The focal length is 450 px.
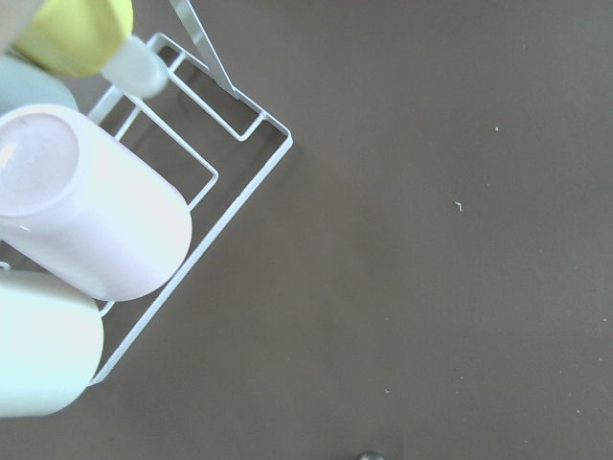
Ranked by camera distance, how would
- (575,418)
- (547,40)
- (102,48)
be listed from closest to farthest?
(102,48), (575,418), (547,40)

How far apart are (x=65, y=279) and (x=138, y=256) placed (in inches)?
1.44

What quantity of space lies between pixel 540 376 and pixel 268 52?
0.303 meters

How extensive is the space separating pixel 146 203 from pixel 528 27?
307 mm

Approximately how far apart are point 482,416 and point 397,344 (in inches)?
2.85

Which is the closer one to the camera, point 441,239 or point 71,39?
point 71,39

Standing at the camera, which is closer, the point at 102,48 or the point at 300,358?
the point at 102,48

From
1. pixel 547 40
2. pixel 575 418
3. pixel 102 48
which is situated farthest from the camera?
pixel 547 40

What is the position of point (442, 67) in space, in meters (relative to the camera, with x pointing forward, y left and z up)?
(0.332, -0.101, 0.123)

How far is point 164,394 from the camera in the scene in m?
0.311

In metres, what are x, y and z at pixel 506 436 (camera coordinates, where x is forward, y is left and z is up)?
(0.295, -0.132, -0.136)

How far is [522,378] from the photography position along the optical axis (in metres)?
0.300

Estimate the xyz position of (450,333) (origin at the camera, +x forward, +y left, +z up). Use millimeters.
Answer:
(306, -99, -70)

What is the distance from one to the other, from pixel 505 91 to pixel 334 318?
8.16 inches

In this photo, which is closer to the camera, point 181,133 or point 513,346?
point 513,346

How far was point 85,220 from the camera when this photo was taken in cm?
17.2

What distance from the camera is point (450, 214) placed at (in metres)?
0.317

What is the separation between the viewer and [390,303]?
31.1cm

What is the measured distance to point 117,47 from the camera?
18.3 centimetres

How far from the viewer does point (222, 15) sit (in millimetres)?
347

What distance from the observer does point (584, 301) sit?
30.4 centimetres

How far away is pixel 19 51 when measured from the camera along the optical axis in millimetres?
213

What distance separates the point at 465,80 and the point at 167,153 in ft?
0.751
